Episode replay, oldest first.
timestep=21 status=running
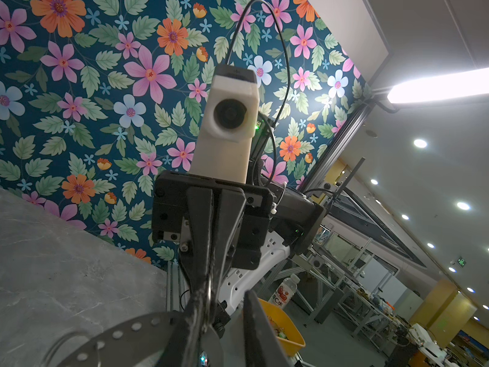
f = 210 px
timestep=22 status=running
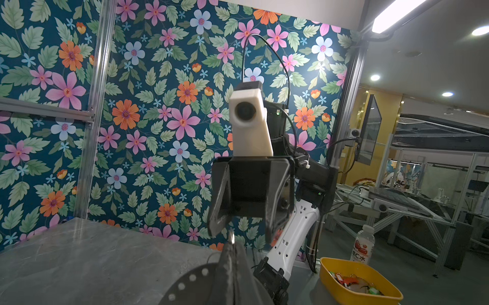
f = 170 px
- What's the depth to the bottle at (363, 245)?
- 735 millimetres
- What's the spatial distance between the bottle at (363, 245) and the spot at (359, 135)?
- 489 millimetres
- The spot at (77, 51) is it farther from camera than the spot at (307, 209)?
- Yes
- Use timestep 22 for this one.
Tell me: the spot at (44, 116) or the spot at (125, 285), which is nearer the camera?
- The spot at (125, 285)
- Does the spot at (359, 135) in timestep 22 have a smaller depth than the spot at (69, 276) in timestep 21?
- No
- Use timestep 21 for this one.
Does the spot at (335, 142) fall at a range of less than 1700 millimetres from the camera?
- Yes
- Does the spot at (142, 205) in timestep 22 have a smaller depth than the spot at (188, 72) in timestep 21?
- No
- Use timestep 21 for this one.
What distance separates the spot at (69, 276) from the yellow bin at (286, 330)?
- 764 millimetres
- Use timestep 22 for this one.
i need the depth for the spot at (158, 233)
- 767 millimetres
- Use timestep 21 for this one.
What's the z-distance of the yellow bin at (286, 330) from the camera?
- 816 millimetres
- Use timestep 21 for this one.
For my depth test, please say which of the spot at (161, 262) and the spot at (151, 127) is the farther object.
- The spot at (161, 262)
